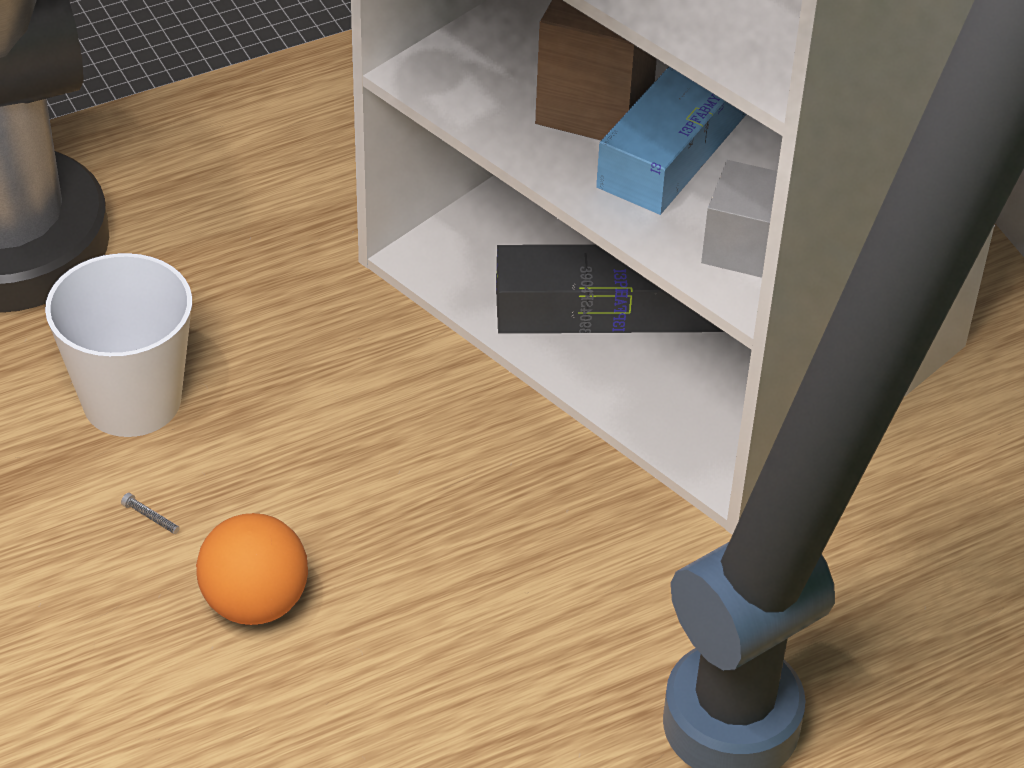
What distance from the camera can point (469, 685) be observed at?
4.590 ft

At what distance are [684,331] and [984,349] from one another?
20.5 cm

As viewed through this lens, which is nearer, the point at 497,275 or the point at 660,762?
the point at 660,762

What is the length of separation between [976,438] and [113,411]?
560 mm

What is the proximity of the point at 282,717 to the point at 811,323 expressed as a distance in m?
0.387

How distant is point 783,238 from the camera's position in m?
1.295

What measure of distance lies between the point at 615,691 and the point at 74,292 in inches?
17.01

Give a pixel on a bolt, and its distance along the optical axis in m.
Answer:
(149, 513), 1.474 m

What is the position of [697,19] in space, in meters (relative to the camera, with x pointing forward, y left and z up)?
(1.299, -0.102, 0.201)

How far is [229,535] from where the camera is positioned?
1.389m

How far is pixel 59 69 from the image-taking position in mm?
1491

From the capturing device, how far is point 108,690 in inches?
54.71

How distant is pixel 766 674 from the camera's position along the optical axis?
1.311 meters

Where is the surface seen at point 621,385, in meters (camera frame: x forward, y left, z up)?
(1.557, -0.072, -0.001)

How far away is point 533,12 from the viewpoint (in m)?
1.562

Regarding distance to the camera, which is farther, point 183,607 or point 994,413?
point 994,413

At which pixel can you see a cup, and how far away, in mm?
(123, 321), 1542 mm

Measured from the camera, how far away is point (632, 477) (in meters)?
1.514
